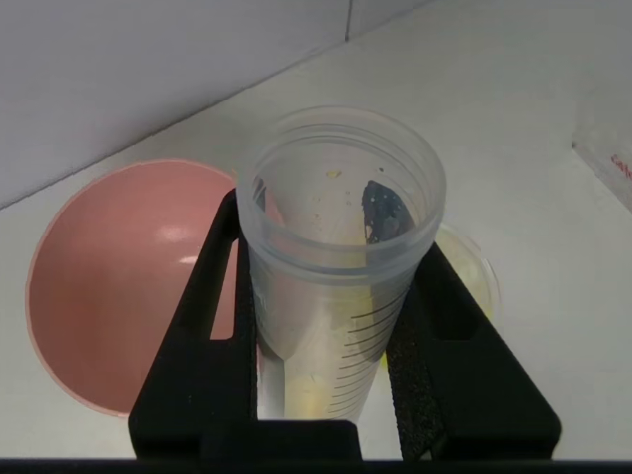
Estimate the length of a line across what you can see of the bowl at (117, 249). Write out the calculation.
Physical size ≈ 14.0 cm
Edges: (58, 383), (161, 160)
Size in the image = √((161 − 58)² + (383 − 160)²) = 246 px
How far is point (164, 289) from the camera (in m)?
0.324
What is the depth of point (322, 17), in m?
0.359
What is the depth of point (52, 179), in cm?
36.2
